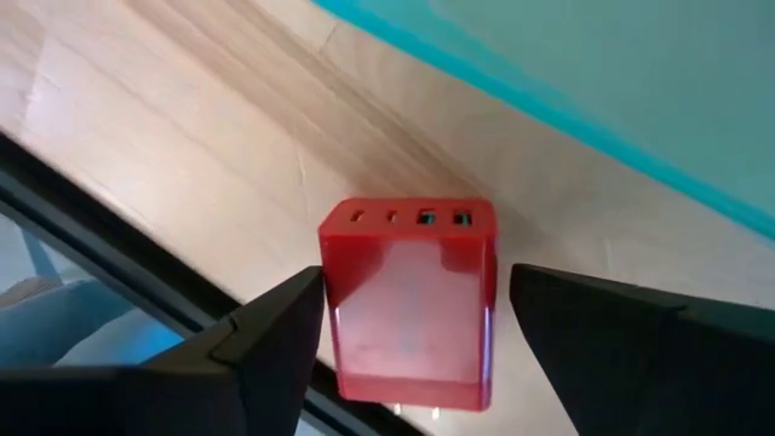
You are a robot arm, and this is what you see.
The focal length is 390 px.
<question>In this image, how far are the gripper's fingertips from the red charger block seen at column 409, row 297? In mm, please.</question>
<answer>11 mm.</answer>
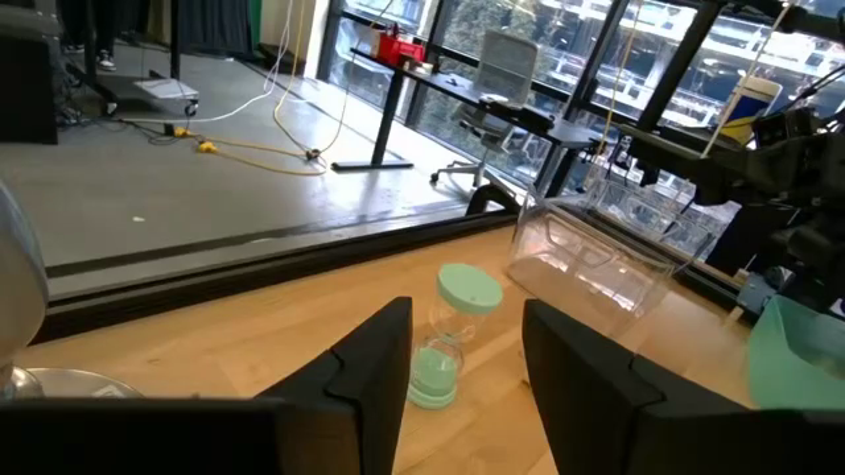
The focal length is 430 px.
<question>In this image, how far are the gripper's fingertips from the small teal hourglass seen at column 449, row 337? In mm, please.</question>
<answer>182 mm.</answer>
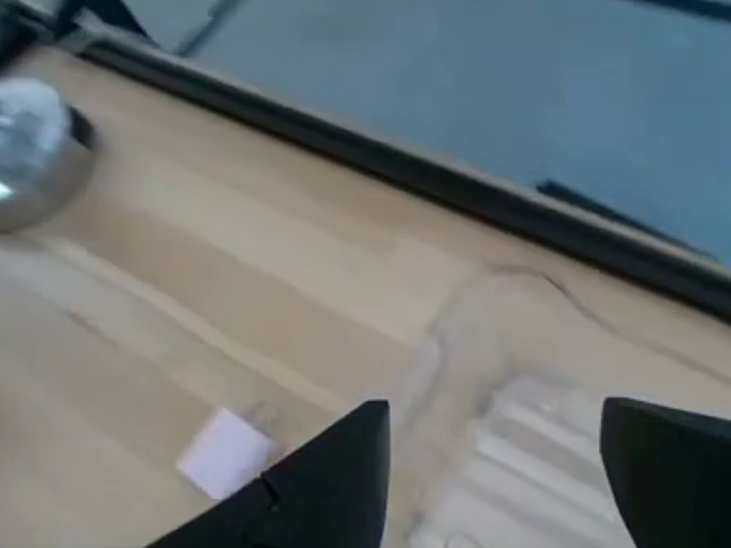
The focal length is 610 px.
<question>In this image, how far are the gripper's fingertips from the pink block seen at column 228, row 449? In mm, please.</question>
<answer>278 mm.</answer>
